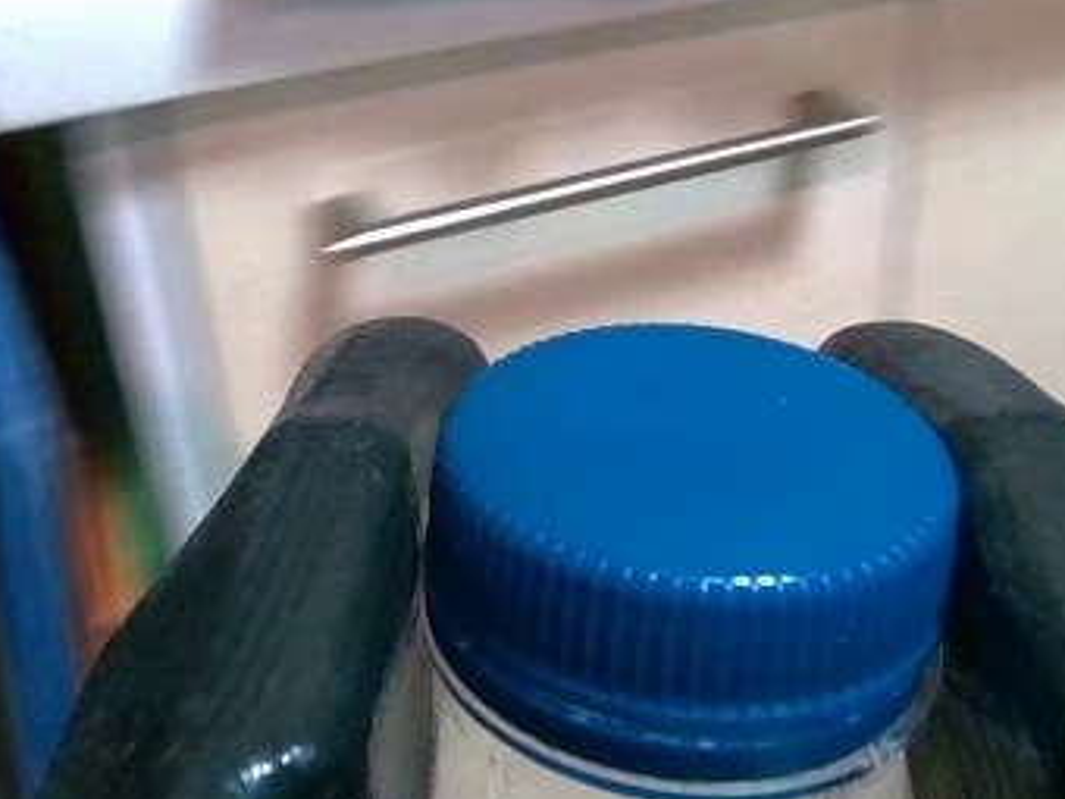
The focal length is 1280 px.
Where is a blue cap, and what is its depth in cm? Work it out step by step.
Position in the image: (693, 546)
Edges: (429, 526), (947, 580)
Span in pixels = √((947 - 429)² + (580 - 526)²) = 521 px
True span ≈ 2.8 cm
Depth = focal length × true span / span in pixels = 1280 × 2.8 / 521 = 6.9 cm
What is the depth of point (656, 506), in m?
0.068
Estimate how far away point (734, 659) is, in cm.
6.2
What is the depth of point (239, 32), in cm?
35.6
